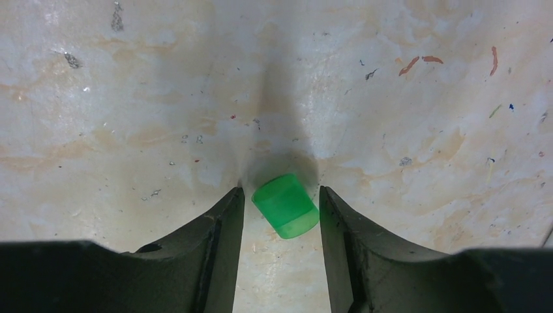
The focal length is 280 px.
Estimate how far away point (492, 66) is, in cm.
14.1
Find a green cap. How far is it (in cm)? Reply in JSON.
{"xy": [283, 202], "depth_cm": 14.3}
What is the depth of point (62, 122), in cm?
12.1
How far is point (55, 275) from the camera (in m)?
0.031
